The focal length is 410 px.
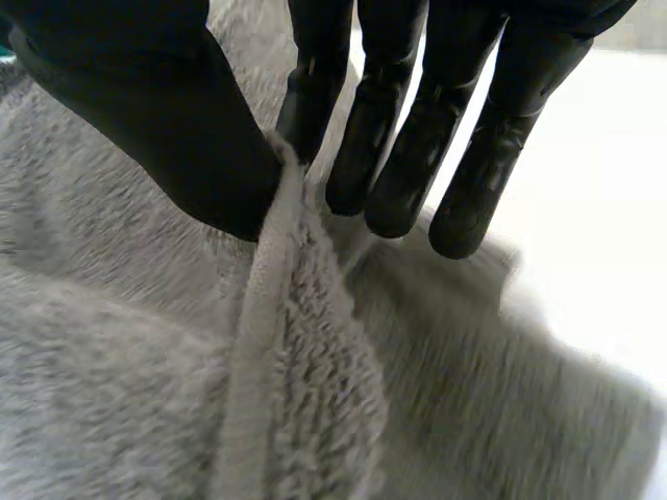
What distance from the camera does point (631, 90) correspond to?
1.315 feet
